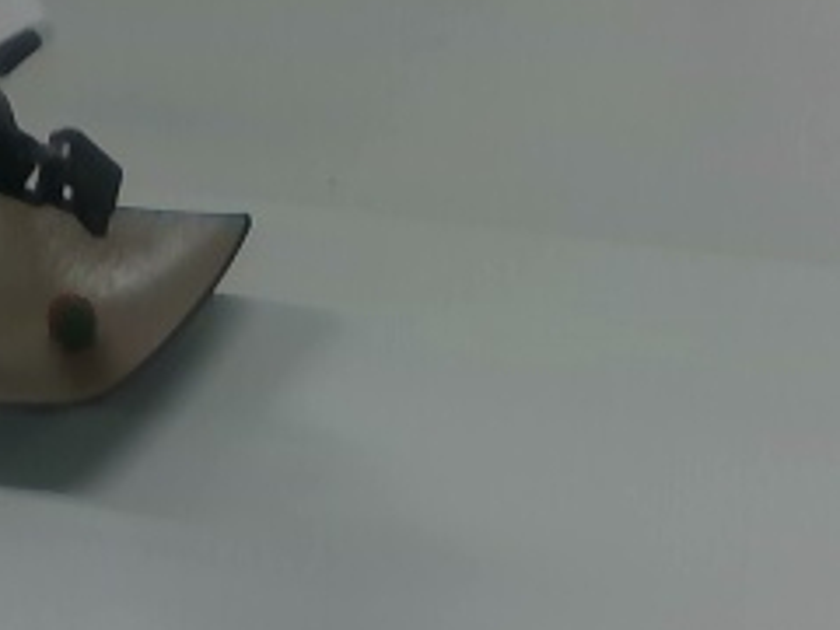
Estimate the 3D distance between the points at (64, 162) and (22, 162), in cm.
2.6
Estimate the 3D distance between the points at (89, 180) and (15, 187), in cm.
4.5
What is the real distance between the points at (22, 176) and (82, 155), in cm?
3.8
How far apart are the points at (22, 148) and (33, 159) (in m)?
0.009
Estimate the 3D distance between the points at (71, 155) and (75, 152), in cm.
0.4
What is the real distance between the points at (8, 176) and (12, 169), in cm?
1.1
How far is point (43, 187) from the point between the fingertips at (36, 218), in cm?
7.3
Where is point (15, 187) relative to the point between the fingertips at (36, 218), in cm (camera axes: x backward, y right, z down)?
8.5, -0.3, -1.4
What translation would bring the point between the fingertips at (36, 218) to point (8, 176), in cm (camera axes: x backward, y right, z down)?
8.9, -0.6, -2.0
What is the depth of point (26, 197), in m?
1.222
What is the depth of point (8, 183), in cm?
121.4
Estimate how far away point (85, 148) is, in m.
1.201
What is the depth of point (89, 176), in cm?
120.5
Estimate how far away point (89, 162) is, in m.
1.207
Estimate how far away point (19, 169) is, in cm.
120.0
